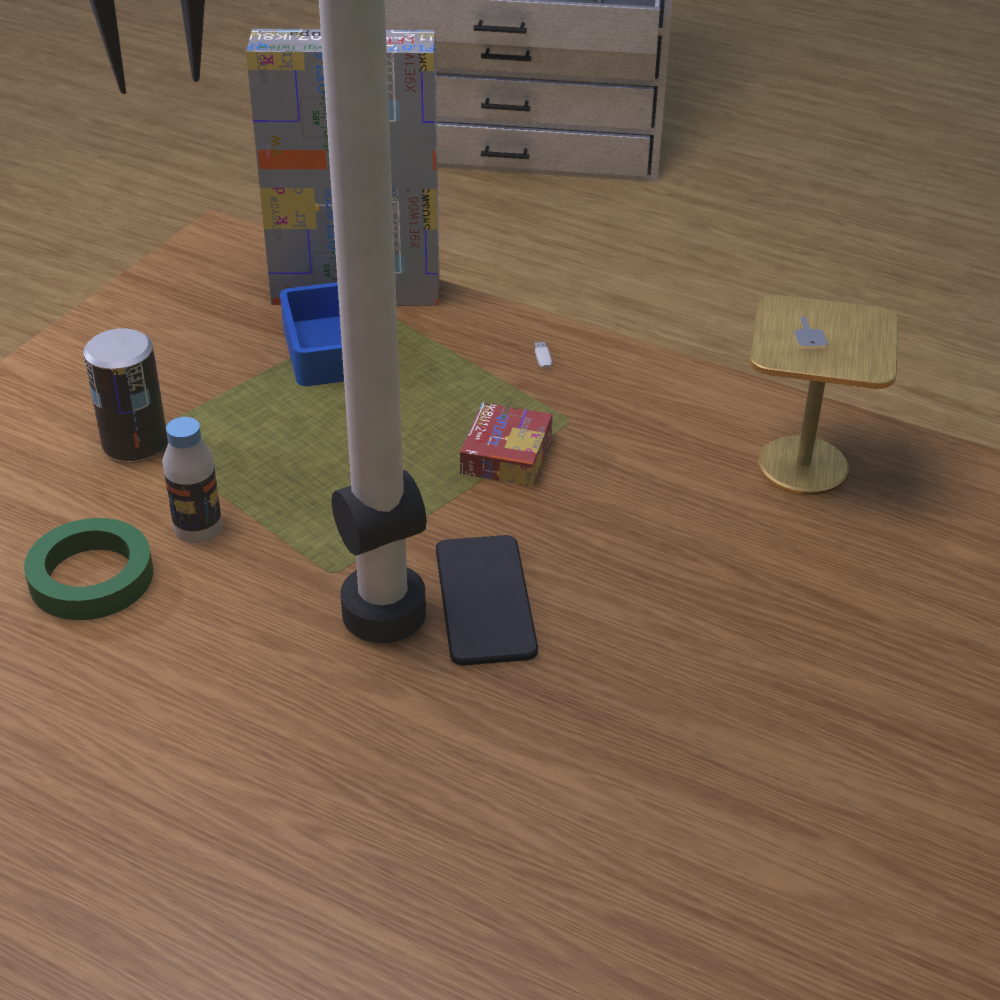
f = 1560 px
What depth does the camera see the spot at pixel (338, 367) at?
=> 1.66 metres
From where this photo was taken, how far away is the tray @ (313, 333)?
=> 1.74 metres
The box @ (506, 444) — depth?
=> 1.55 metres
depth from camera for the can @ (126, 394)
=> 1.51 metres
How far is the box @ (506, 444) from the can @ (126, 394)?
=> 0.37 metres
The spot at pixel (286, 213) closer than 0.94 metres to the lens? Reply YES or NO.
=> NO
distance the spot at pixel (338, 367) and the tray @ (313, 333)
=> 0.10 metres
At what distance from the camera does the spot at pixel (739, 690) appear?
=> 1.34 metres
